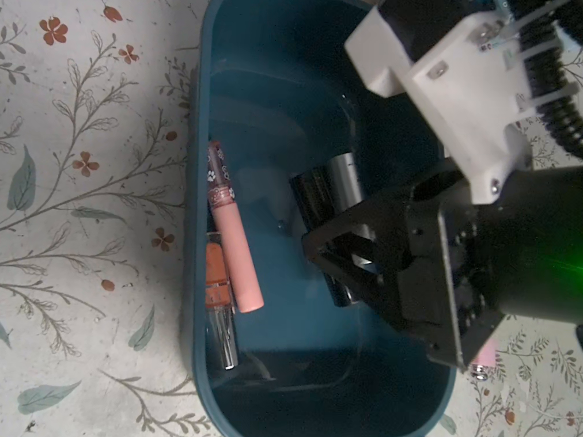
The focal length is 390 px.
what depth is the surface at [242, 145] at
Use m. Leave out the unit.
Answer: 0.27
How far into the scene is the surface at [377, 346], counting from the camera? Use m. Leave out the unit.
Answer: 0.29
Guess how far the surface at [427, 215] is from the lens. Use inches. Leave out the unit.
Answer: 6
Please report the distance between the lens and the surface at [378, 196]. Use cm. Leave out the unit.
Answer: 19
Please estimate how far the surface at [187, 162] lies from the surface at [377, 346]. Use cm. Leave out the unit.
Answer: 18
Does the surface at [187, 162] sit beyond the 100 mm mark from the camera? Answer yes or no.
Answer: yes
